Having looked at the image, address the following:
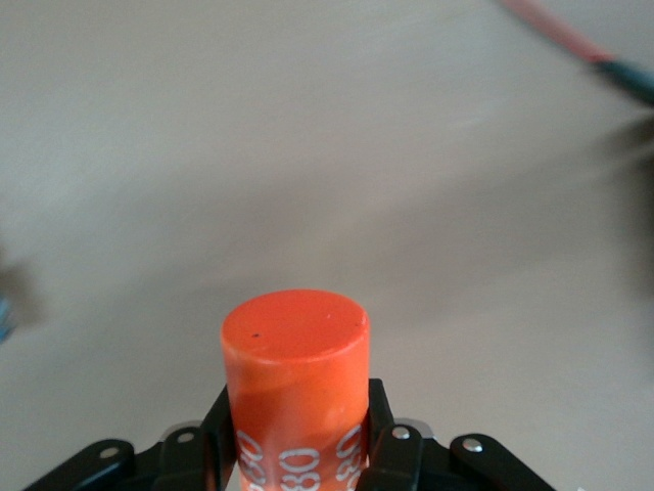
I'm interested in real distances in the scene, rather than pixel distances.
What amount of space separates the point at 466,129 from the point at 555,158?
5.6 centimetres

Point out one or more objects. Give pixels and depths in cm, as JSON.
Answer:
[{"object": "cylinder", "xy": [296, 389], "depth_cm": 10.7}]

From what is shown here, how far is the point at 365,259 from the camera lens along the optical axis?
23.7 centimetres

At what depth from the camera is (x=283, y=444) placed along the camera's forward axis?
0.112 metres

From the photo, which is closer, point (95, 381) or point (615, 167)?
point (615, 167)

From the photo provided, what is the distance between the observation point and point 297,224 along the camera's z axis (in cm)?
22.8

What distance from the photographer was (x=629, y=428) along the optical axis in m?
0.294

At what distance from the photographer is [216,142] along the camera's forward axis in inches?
8.27

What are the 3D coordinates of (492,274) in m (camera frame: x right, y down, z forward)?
(0.100, 0.015, 0.245)

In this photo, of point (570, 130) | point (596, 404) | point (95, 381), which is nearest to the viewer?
point (570, 130)

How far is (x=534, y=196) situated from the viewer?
0.753 ft

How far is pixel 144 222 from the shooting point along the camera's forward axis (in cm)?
22.2

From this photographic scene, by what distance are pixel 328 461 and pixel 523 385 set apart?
0.210 metres

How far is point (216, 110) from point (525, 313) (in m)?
0.224

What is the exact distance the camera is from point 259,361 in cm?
10.7

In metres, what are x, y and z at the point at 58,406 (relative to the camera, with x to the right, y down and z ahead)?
(-0.180, 0.104, 0.261)

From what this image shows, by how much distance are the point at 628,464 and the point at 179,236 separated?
37.2cm

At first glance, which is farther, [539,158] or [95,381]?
[95,381]
